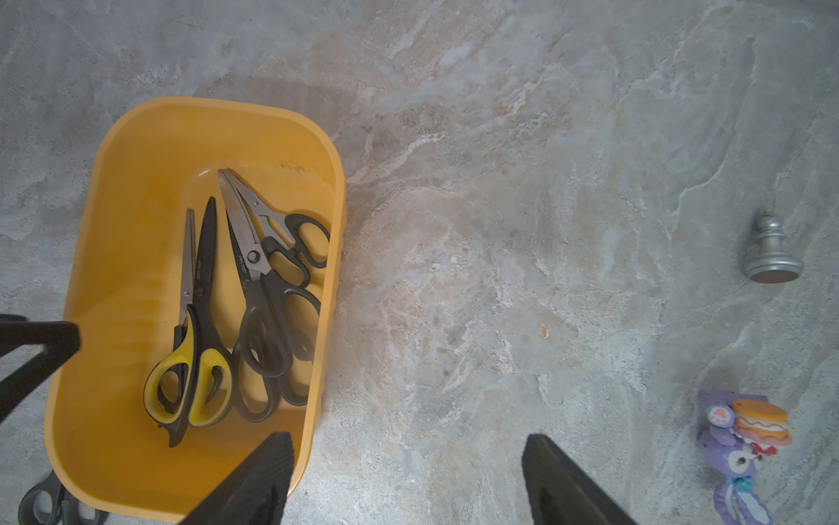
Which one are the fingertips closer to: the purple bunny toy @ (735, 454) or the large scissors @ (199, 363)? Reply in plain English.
When the purple bunny toy @ (735, 454) and the large scissors @ (199, 363) are compared by distance to the fingertips, the closer is the large scissors.
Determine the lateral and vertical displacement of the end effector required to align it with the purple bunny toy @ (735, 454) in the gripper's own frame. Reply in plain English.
The in-plane displacement from the gripper axis to the purple bunny toy @ (735, 454) amounts to 236 mm right and 112 mm down.
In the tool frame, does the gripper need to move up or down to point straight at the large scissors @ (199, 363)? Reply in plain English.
In the end effector's frame, the vertical direction toward the large scissors @ (199, 363) is down.
